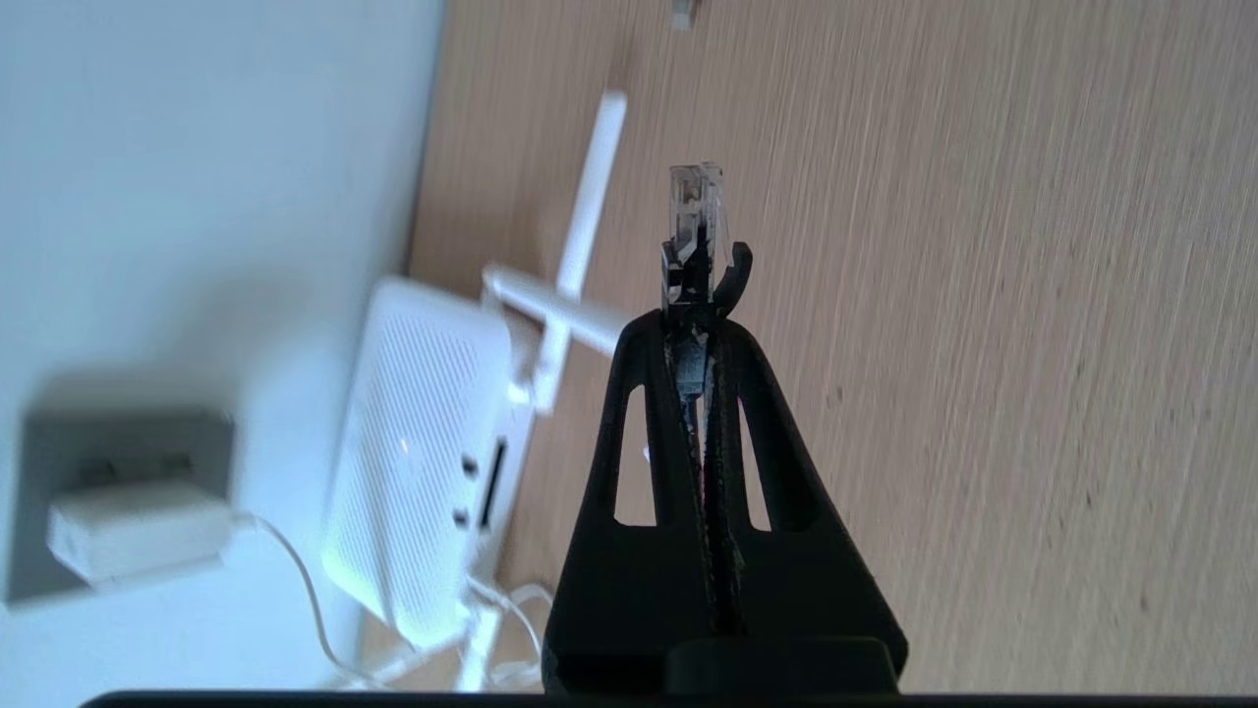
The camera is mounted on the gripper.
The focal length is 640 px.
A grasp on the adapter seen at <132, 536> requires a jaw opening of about 46 mm.
